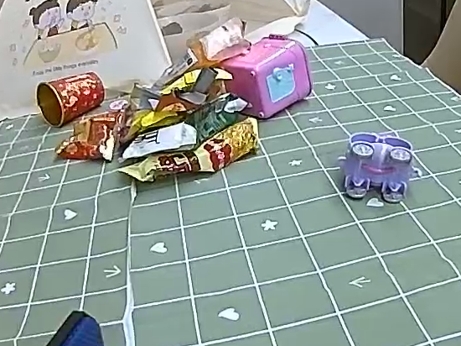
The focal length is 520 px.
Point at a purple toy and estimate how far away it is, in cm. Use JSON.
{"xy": [379, 168], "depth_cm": 46.9}
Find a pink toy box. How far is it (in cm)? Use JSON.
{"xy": [270, 76], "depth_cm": 61.3}
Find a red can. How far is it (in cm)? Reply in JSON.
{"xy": [70, 96], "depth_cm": 66.5}
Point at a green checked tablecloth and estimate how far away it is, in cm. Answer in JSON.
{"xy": [215, 284], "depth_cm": 39.3}
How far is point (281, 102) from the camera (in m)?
0.640
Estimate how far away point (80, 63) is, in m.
0.742
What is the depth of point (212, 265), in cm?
41.3
